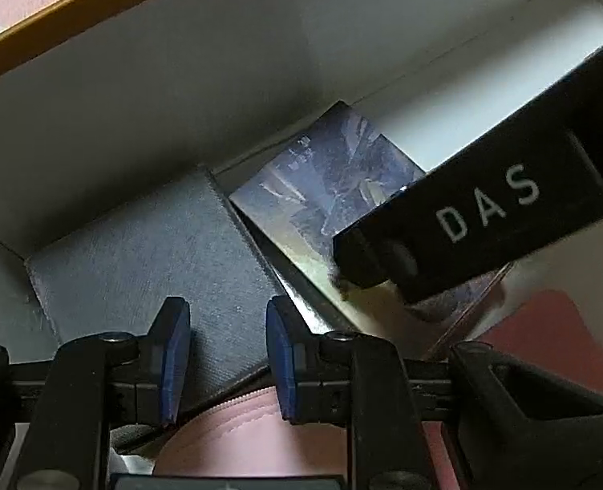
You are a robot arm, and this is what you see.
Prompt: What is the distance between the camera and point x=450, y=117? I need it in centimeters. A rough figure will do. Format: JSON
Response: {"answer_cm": 22}

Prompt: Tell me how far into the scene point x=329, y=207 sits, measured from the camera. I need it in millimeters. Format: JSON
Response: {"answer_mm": 189}

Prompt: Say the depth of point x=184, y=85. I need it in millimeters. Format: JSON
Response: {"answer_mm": 158}

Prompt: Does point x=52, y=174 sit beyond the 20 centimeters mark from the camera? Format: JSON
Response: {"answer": false}

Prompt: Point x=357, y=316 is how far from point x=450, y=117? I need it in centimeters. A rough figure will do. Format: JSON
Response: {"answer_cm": 9}

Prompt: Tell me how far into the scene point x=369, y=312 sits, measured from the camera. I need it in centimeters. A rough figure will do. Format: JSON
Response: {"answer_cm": 18}

